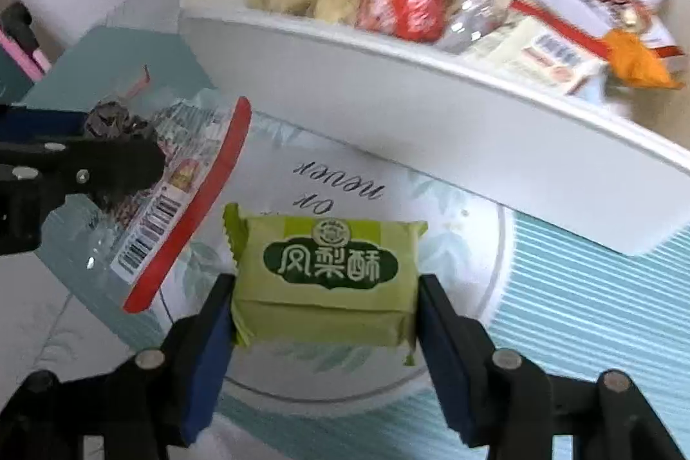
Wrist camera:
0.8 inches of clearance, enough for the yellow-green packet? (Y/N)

N

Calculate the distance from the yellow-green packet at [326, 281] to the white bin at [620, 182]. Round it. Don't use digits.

five inches

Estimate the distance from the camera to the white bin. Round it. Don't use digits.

five inches

